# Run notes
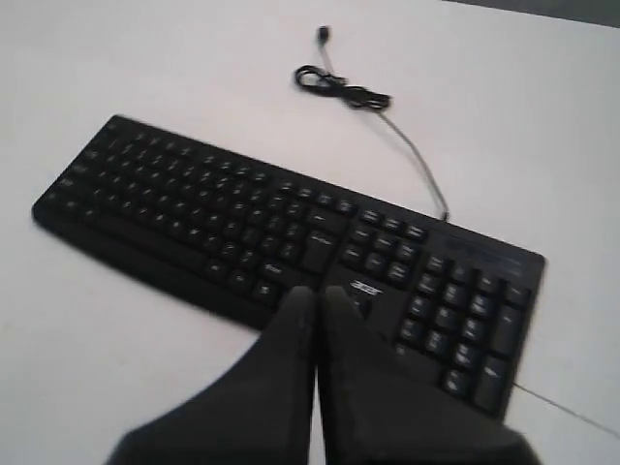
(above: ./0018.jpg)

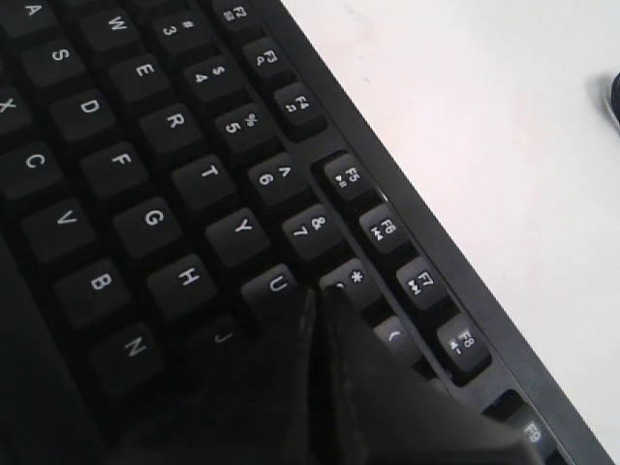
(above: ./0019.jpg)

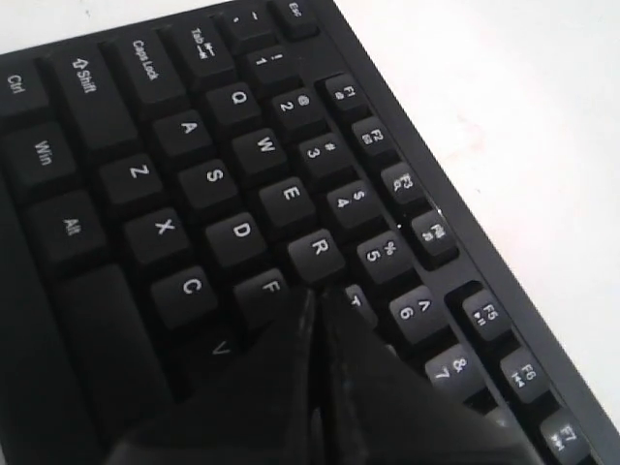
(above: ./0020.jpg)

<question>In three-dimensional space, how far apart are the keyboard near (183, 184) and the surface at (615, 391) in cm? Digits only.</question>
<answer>16.7</answer>
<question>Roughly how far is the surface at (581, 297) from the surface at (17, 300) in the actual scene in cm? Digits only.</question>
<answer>19.0</answer>
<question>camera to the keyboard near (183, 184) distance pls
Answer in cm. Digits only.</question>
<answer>14.1</answer>
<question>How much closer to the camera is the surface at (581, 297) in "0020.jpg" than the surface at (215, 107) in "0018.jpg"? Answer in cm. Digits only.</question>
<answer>34.8</answer>
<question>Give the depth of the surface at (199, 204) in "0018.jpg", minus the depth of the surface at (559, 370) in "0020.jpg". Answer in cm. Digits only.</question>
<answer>28.4</answer>
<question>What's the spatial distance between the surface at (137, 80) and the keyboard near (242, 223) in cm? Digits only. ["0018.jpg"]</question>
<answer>28.0</answer>
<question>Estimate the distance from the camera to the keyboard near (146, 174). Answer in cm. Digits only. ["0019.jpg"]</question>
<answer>13.3</answer>
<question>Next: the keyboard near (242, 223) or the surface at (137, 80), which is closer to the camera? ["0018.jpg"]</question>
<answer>keyboard near (242, 223)</answer>
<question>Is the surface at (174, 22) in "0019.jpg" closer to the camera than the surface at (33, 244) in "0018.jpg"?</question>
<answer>yes</answer>
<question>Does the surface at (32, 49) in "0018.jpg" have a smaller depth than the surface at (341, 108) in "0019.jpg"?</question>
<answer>no</answer>
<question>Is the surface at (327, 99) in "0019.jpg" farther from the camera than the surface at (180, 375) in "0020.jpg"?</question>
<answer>yes</answer>
